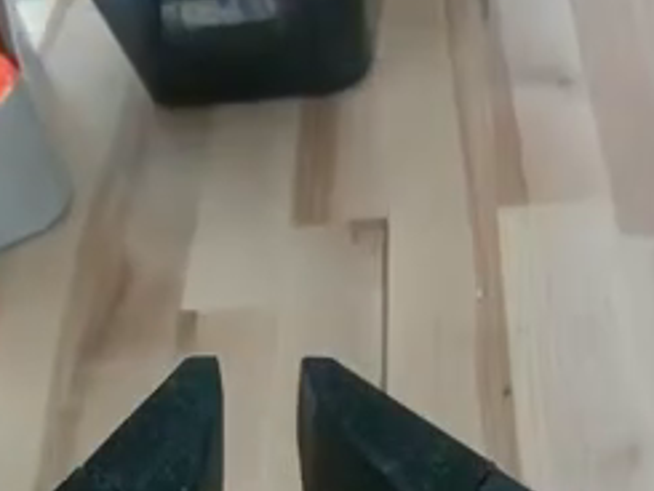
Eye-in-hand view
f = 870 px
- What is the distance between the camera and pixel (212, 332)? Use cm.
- Close to 35.2 cm.
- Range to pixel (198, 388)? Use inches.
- The depth is 3.7 in.
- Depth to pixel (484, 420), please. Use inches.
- Around 12.1 in.
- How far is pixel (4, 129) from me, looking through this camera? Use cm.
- 35.8 cm, roughly.
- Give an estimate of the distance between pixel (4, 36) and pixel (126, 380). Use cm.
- 23.2 cm
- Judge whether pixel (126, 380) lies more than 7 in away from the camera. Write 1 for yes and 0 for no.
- 1
